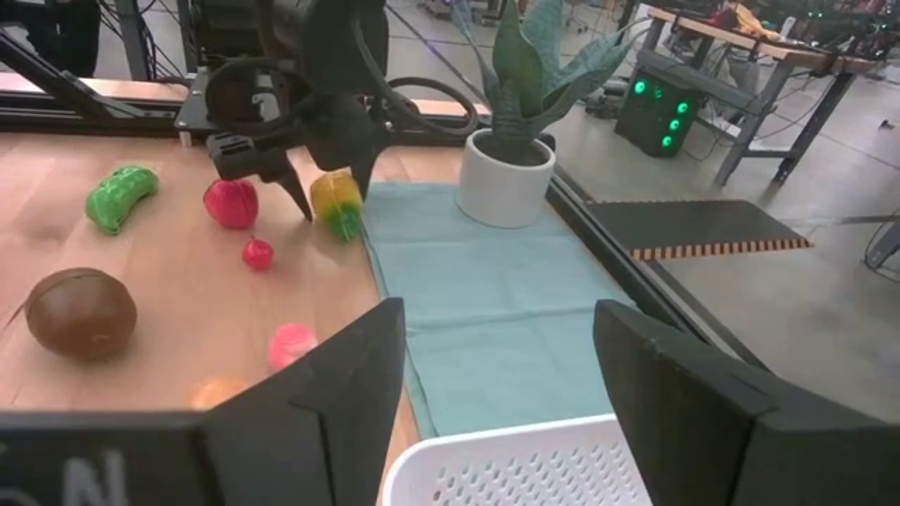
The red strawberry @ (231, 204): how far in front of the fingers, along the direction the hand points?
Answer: I'd say 29.8cm.
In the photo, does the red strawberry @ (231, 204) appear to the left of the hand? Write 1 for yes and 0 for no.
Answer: 1
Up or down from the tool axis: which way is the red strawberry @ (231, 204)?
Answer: It's down in the gripper's frame.
